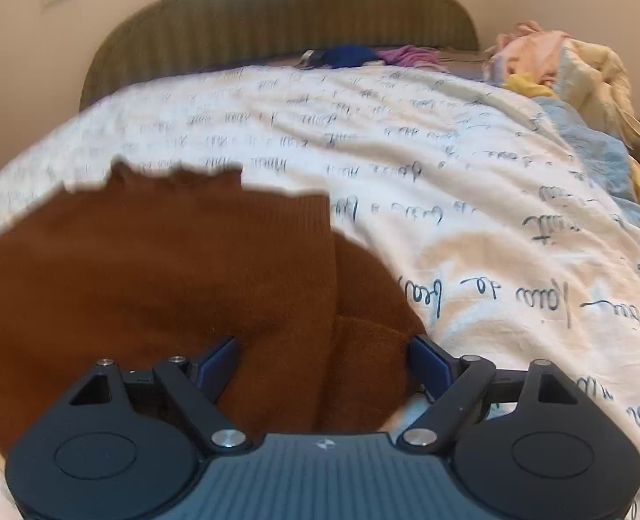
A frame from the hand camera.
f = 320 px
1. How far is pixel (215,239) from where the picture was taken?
About 20.5 centimeters
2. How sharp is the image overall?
It's somewhat soft, with fine detail smeared, especially toward the back.
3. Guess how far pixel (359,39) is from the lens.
About 122.4 centimeters
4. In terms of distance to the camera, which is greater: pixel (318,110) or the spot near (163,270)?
Pixel (318,110)
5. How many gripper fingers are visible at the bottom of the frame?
There are two gripper fingers, one on each side.
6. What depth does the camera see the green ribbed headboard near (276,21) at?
About 100.8 centimeters
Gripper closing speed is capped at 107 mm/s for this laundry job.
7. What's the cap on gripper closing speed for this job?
The gripper closing speed is capped at 107 mm/s.
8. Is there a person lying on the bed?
No, nobody's there.
